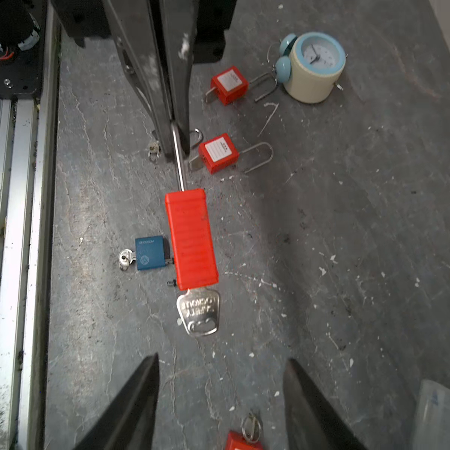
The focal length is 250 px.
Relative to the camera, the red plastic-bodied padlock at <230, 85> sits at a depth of 38 centimetres.
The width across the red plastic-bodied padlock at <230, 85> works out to 5 centimetres.
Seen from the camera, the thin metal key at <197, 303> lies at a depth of 13 centimetres.
